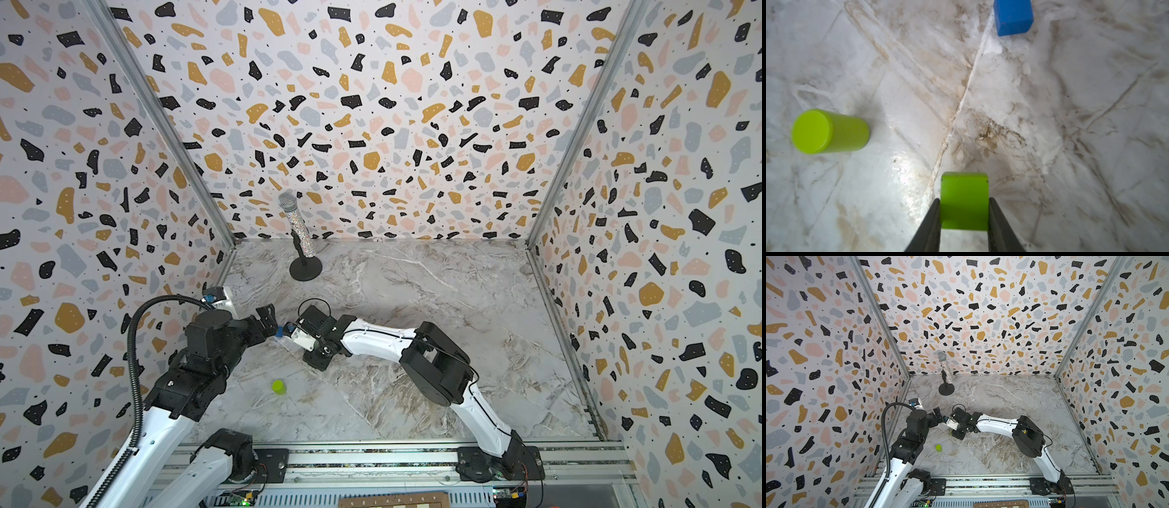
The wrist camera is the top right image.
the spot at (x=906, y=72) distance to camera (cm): 13.8
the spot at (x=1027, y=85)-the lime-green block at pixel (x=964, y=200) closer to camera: lime-green block at pixel (x=964, y=200)
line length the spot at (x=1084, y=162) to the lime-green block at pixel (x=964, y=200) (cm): 11.5
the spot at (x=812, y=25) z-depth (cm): 14.6
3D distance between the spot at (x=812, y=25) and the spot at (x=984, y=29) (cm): 17.8
